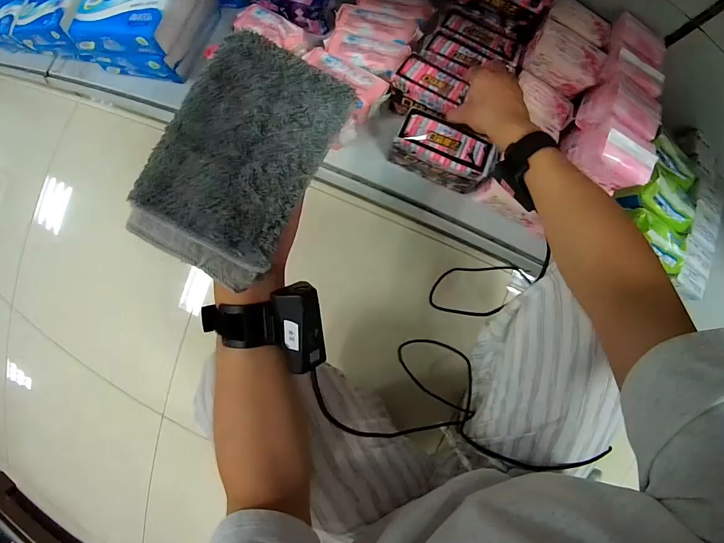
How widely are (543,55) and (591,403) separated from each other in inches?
17.81

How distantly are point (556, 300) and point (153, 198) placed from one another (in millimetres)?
392

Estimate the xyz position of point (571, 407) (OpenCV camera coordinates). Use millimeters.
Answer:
(230, 152, 357)

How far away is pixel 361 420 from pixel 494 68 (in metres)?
0.45

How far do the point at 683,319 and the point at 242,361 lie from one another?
368mm

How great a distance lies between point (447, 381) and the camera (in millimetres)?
749

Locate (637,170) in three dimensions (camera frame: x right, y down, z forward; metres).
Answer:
(0.347, -0.132, 0.379)

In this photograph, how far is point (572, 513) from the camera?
18.9 cm

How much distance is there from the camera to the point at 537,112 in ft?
1.61

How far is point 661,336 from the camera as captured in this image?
0.22 metres

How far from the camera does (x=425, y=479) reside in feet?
1.52

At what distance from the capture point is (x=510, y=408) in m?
0.41

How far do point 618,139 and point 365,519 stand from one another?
568mm

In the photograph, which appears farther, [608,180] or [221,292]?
[608,180]

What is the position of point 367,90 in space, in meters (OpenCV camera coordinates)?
(0.004, -0.258, 0.500)

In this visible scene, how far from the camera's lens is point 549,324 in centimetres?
37.3

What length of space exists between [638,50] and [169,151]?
2.006ft

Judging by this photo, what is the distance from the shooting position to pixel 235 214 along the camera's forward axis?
262mm

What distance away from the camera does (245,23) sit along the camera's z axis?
0.51m

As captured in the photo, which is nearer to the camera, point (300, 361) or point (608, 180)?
point (300, 361)
